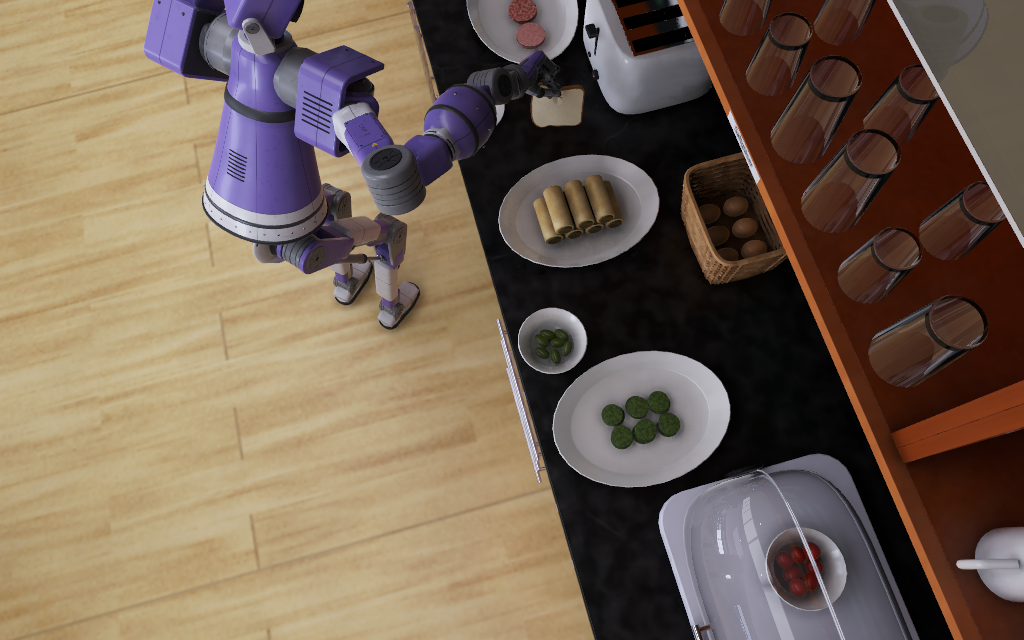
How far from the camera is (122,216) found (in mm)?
2777

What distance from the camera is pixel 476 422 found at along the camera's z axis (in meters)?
2.468

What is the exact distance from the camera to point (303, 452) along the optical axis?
8.075 feet

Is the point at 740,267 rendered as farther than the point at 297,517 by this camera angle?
No

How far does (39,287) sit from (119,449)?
71.2 centimetres

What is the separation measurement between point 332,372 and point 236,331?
1.262 feet

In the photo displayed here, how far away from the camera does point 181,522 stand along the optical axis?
2.406 meters

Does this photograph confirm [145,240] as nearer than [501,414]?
No

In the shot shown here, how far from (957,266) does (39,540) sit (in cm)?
267.6

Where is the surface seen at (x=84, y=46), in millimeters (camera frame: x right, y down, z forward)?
(-1749, -1119, 3039)

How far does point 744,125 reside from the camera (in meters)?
1.005

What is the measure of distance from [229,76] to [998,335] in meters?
1.425

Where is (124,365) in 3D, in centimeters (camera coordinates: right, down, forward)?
(-135.0, 15.9, 258.7)

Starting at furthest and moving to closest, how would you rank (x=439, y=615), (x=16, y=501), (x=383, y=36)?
1. (x=383, y=36)
2. (x=16, y=501)
3. (x=439, y=615)

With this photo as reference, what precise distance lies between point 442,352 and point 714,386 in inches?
48.16

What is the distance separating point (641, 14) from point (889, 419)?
110.5 cm

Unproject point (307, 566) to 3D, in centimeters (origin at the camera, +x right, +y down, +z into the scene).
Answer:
(-64.5, 77.8, 234.4)

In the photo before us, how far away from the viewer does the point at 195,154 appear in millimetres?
2850

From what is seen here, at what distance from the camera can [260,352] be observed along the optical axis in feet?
8.466

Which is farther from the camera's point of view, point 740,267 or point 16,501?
point 16,501

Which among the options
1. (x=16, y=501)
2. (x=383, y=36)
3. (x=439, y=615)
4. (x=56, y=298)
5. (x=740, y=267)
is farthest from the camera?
(x=383, y=36)

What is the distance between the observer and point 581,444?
4.952 ft

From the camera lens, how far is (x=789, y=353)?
1564mm
